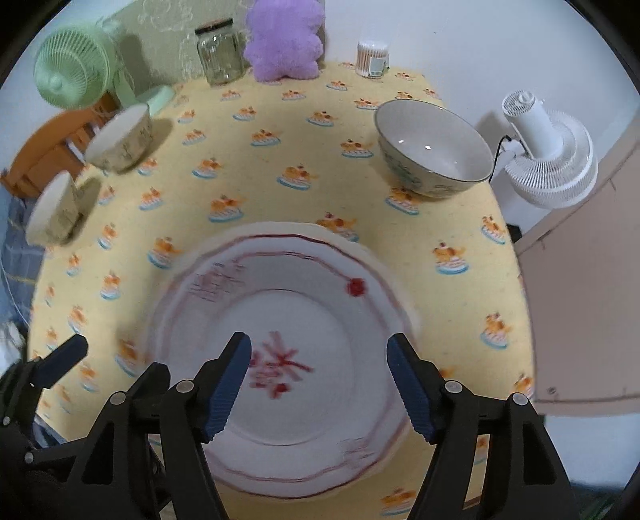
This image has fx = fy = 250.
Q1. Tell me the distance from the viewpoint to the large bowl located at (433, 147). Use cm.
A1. 22.7

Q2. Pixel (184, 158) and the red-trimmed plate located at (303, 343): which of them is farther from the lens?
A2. pixel (184, 158)

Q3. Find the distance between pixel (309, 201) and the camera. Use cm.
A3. 23.6

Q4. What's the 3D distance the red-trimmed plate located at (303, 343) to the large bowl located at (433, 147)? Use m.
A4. 0.243

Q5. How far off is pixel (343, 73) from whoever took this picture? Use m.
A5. 0.347

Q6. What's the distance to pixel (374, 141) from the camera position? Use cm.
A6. 27.0

